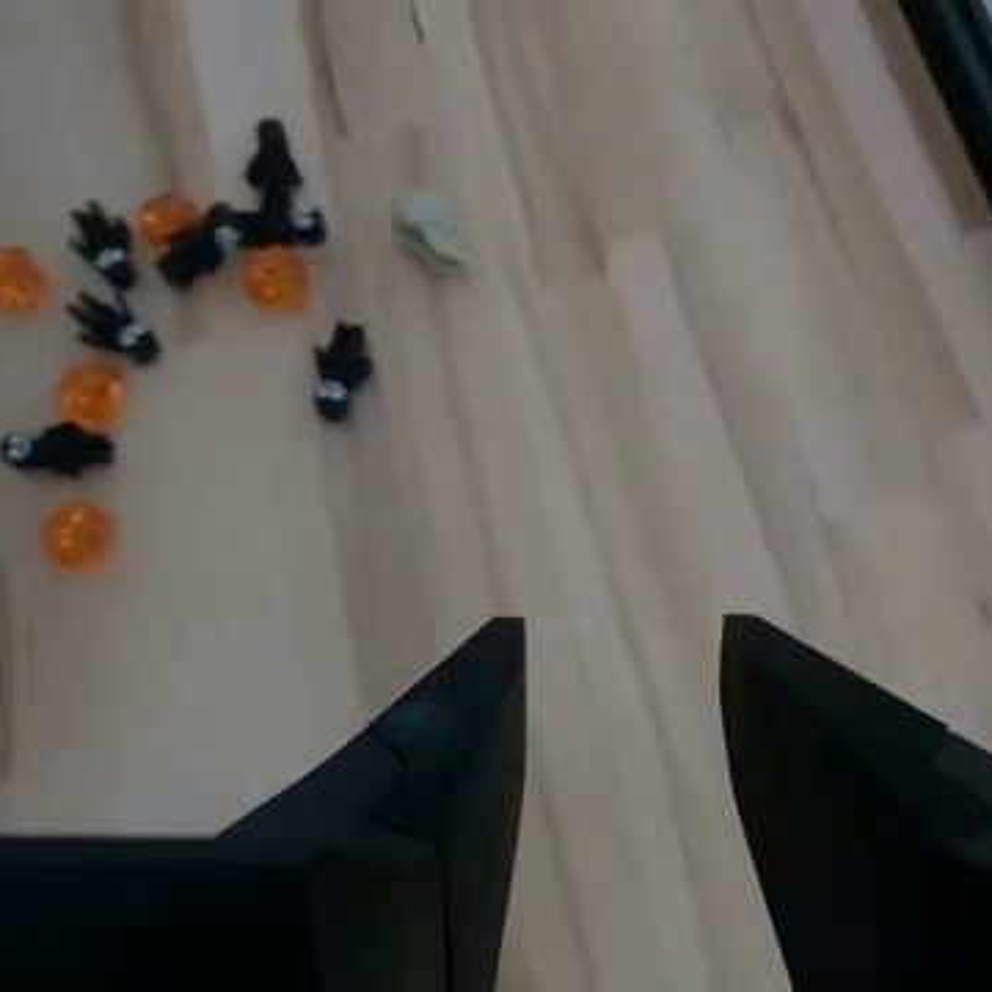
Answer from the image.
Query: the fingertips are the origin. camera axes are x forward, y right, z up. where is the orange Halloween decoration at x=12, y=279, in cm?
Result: (22.0, -20.1, 10.0)
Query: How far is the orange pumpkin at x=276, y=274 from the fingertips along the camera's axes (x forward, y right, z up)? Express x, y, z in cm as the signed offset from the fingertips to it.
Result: (22.2, -10.4, 10.2)
